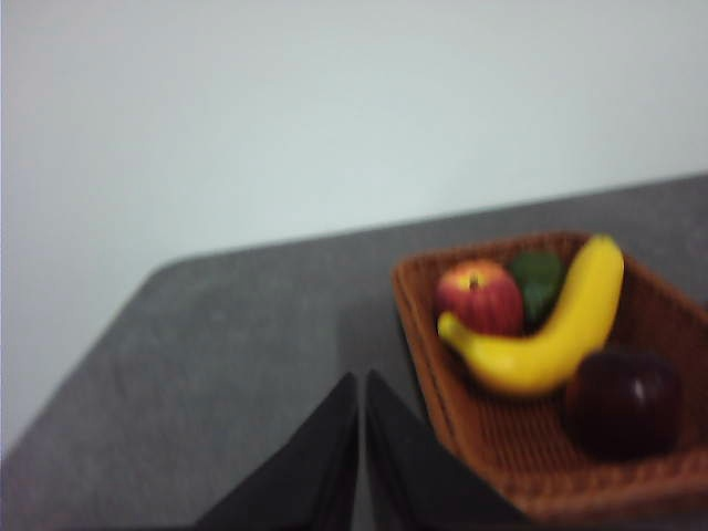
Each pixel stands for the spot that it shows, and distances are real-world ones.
The straight-line distance between pixel 95,447 and pixel 75,125 is 17.6 in.
Looking through the camera, pixel 181,337 is about 20.8 in away.
Relative to the camera, pixel 185,249 sits at a depth of 29.0 in.
Relative to the camera, pixel 282,501 sits at a depth of 2.8 in.
